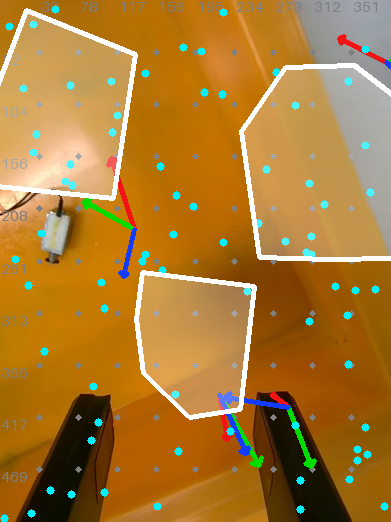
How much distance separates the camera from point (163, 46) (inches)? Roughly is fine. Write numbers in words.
Six inches.
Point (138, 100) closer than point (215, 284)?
Yes.
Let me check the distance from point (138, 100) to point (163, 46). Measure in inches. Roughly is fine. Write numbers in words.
One inch.
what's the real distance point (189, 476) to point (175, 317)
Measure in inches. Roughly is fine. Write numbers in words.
Three inches.
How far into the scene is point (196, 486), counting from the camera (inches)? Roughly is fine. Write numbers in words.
Five inches.
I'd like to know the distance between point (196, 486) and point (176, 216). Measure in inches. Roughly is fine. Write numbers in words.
Five inches.
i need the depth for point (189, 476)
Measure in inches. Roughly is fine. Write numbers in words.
Six inches.
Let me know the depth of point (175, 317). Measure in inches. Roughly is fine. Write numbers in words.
Seven inches.
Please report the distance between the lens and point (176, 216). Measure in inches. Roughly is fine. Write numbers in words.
Seven inches.
